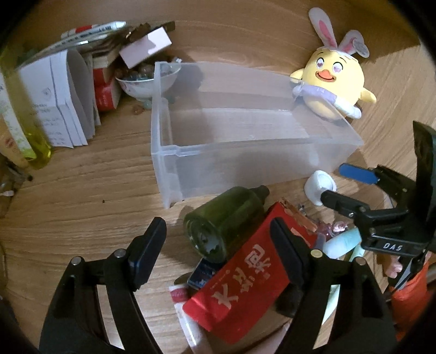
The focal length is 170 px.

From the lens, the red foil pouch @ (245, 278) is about 109 millimetres away.
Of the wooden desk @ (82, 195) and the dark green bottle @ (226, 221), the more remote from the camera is the wooden desk.
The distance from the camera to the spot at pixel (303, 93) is 256 millimetres.
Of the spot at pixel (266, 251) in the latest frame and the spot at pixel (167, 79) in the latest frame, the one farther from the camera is the spot at pixel (167, 79) in the latest frame.
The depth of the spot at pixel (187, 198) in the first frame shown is 158 millimetres.
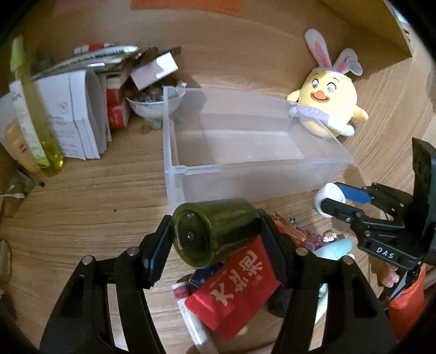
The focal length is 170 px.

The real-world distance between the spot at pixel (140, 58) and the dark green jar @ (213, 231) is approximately 268 millimetres.
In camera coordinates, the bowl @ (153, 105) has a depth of 225 millimetres.
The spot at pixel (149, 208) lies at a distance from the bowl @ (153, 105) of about 153 millimetres.
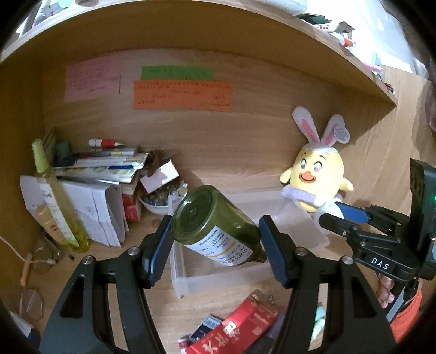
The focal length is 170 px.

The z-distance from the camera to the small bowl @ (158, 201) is 305 millimetres.
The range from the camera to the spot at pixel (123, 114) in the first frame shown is 215 millimetres.
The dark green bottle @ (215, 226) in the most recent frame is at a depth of 91 millimetres.
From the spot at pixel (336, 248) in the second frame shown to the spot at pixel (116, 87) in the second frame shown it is 361 millimetres.
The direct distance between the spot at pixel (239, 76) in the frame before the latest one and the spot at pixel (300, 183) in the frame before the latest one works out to 271 millimetres.
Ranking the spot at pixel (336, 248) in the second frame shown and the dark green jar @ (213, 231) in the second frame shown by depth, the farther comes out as the spot at pixel (336, 248) in the second frame shown.
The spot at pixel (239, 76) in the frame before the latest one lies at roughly 325 millimetres from the camera.
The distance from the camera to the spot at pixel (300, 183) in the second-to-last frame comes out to 200 millimetres.
